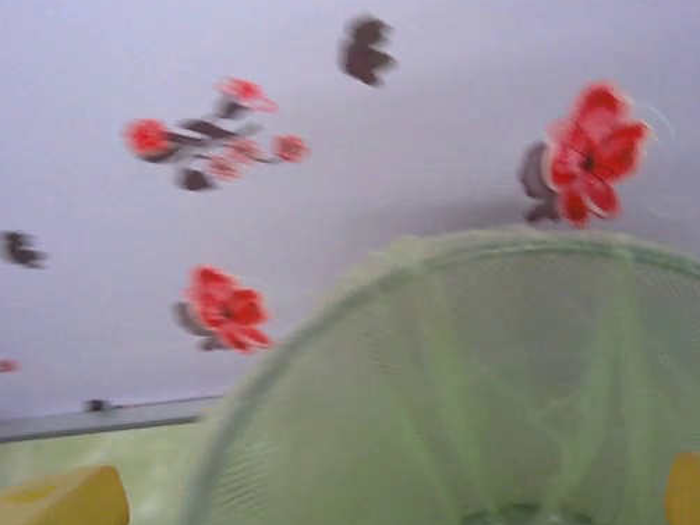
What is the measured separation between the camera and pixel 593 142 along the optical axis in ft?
1.220

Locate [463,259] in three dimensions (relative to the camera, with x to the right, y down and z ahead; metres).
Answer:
(0.054, -0.001, 0.256)

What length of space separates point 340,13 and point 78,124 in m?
0.197

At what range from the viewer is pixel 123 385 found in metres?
0.596

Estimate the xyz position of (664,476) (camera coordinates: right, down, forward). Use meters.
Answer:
(0.177, 0.121, 0.289)

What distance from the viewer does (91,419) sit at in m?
0.618

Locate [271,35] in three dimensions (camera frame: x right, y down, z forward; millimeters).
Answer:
(-47, -138, 335)

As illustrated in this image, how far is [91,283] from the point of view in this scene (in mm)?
490

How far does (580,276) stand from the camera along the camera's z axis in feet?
0.825

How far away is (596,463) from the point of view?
32.0 cm

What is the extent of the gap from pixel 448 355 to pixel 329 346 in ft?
0.242

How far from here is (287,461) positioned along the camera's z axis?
9.37 inches

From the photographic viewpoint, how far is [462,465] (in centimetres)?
35.6

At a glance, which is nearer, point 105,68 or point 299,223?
point 105,68

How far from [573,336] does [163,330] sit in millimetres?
392

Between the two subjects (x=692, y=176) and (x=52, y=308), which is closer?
(x=692, y=176)

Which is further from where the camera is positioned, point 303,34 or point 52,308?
point 52,308

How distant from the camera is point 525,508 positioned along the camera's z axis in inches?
15.58

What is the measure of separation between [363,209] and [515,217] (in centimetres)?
11.9

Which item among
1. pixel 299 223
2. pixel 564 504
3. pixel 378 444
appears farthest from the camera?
pixel 299 223

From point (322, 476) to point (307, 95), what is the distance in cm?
23.5

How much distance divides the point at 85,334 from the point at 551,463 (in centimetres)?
43.9

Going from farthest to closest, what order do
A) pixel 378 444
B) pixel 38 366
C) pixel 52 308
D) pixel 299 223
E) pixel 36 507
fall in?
pixel 38 366 → pixel 52 308 → pixel 299 223 → pixel 378 444 → pixel 36 507
